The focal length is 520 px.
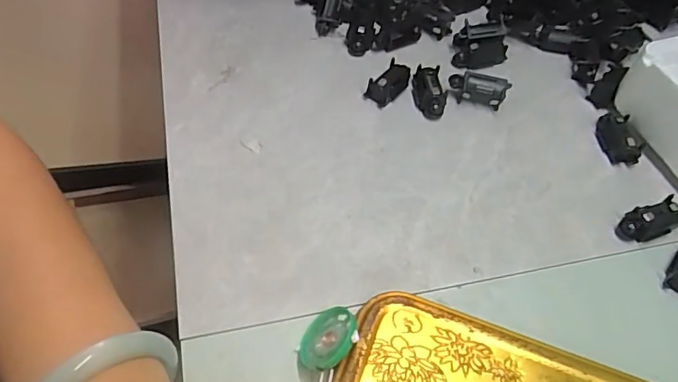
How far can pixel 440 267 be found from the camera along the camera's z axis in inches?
10.07

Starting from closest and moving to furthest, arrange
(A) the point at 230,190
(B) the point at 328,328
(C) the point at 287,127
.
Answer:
(B) the point at 328,328 < (A) the point at 230,190 < (C) the point at 287,127

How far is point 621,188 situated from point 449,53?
0.448 feet

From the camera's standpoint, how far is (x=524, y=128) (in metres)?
0.32

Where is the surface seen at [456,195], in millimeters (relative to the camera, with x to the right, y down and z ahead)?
(64, 2, 285)

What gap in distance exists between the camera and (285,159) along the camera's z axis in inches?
11.32

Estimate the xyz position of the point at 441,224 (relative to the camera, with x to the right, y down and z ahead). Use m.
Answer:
(0.054, 0.017, 0.273)

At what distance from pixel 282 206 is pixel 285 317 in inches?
2.37

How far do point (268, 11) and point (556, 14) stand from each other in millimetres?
205

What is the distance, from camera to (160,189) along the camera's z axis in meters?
0.92

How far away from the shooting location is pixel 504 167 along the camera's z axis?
298mm

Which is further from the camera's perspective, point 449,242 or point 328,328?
point 449,242

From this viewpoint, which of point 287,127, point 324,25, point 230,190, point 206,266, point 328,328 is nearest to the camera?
point 328,328

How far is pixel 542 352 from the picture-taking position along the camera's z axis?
22.2 centimetres

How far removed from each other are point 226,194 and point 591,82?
24.4 cm

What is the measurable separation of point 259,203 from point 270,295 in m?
0.05

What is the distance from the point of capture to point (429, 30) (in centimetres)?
35.6

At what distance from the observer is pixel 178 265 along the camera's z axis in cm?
24.4

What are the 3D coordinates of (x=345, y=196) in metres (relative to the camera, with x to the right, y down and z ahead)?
(0.003, 0.003, 0.278)

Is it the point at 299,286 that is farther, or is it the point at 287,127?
the point at 287,127

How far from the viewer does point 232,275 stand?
0.806 ft

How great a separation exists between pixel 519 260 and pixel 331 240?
95mm

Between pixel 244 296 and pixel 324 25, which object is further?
pixel 324 25
